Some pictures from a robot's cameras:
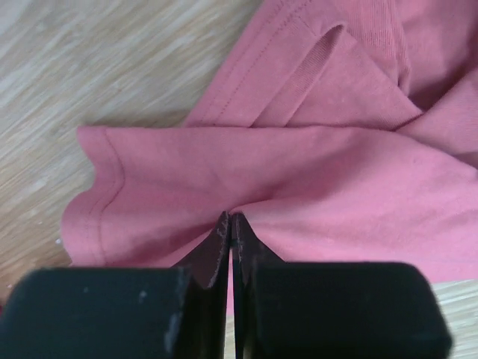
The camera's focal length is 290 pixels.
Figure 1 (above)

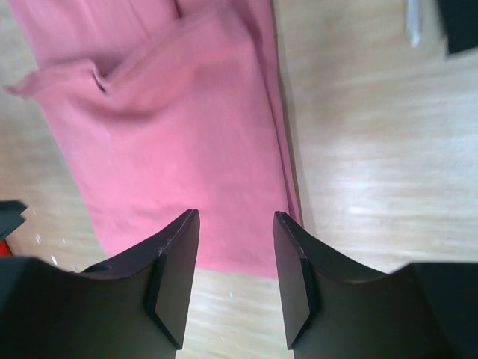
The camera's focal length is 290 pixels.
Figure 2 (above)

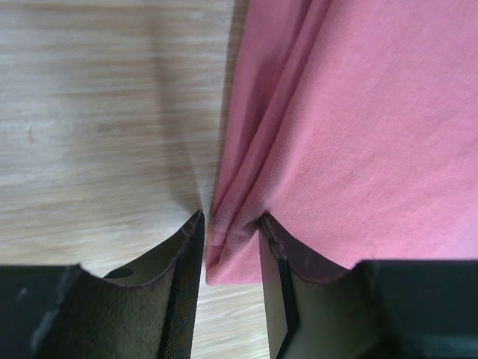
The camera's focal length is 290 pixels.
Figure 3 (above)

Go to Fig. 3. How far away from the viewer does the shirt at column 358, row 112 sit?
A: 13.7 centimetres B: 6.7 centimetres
A
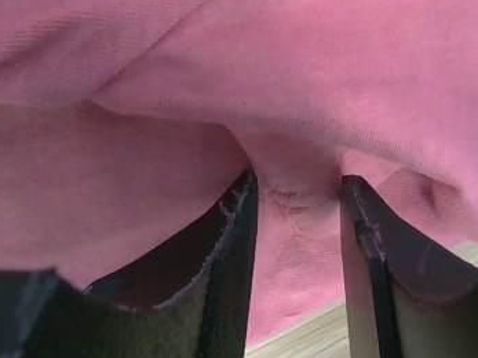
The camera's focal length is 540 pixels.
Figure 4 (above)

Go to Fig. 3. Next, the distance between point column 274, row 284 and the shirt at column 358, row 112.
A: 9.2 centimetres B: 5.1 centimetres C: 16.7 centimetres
A
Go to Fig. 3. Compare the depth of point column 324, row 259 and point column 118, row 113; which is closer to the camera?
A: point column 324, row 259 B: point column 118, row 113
A
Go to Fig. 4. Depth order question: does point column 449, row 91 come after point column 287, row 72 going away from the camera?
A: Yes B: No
A
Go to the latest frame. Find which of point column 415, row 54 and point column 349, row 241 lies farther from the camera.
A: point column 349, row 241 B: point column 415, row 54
B
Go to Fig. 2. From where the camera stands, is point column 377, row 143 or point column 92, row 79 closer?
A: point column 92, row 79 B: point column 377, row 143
B
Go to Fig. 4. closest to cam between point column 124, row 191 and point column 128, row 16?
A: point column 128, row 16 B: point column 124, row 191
A
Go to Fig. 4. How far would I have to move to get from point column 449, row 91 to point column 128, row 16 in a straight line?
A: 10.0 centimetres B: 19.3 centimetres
A
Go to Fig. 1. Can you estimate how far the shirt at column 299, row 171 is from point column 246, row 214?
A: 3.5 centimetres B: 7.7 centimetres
A
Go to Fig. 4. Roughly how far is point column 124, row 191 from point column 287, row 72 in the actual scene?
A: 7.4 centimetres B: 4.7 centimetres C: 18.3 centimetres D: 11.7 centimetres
B
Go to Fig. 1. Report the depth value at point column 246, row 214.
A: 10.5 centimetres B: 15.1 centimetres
B
